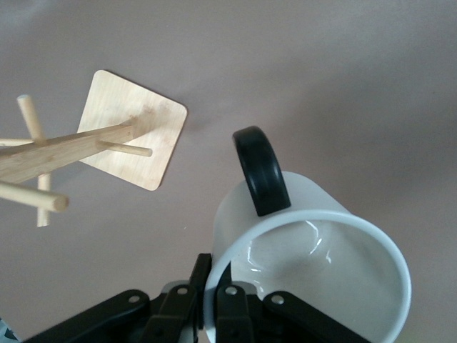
the white cup z distance from camera: 19.9cm
true width of the black handle at pixel (255,153): 1.5cm
the black handle at pixel (255,153) overall length: 3.7cm
